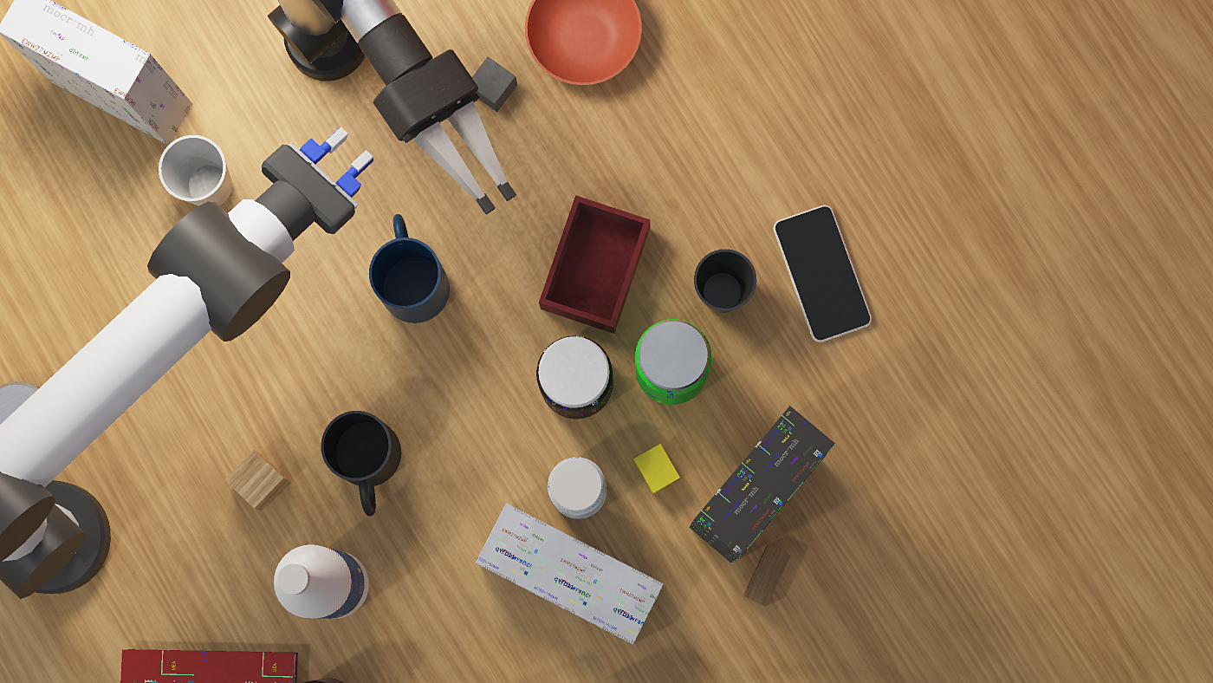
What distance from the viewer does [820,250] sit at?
243.2cm

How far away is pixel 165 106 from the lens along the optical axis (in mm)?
2387

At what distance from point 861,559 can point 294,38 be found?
85.7cm

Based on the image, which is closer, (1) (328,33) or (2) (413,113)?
(2) (413,113)

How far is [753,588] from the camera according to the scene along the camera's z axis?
236.0 cm

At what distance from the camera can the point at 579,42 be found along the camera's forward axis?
2.47m

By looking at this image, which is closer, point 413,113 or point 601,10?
point 413,113

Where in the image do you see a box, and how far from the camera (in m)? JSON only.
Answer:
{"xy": [96, 66], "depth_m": 2.253}

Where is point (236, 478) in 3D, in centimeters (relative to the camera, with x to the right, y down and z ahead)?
(-41.1, 15.3, 236.8)

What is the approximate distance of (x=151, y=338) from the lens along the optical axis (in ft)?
6.79

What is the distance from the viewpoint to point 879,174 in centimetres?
245.1

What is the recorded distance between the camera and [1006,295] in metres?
2.43

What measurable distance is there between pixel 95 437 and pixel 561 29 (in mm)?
752

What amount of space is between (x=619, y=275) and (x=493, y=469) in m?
0.26

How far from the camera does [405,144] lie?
8.081 ft

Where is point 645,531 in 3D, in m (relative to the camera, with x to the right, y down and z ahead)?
(0.044, 0.215, 2.400)

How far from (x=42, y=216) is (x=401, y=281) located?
42.3cm
